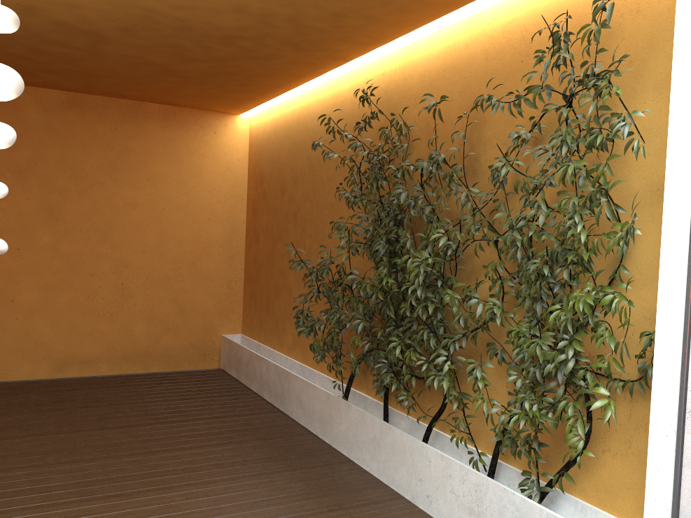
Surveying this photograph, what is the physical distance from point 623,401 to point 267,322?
4454 mm

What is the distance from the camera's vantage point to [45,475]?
3.94 m

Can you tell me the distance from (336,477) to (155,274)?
372 centimetres

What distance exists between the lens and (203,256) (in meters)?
7.19

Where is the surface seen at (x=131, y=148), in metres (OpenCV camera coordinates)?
(-2.33, -1.21, 6.76)

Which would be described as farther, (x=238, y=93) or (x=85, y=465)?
(x=238, y=93)

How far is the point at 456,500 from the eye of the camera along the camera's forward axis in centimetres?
342

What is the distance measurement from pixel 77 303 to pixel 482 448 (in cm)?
474

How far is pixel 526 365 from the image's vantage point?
9.85 ft

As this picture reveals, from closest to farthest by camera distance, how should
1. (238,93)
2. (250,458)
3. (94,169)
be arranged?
(250,458) → (238,93) → (94,169)

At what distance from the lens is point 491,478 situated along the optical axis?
3.21 meters

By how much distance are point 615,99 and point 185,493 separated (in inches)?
127

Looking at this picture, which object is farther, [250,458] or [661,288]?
[250,458]

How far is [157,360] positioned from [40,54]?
344cm

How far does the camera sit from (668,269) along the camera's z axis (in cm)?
235

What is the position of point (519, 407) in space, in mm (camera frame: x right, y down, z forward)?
(915, 777, 3261)

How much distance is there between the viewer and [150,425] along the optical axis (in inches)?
199

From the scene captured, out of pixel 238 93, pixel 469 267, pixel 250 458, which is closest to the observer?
pixel 469 267

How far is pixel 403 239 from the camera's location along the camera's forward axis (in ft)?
11.7

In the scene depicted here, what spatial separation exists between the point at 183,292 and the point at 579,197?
5.25 metres

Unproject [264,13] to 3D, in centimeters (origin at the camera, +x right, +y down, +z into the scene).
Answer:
(-51, -155, 392)

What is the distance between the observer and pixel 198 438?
4784mm

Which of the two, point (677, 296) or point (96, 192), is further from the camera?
point (96, 192)
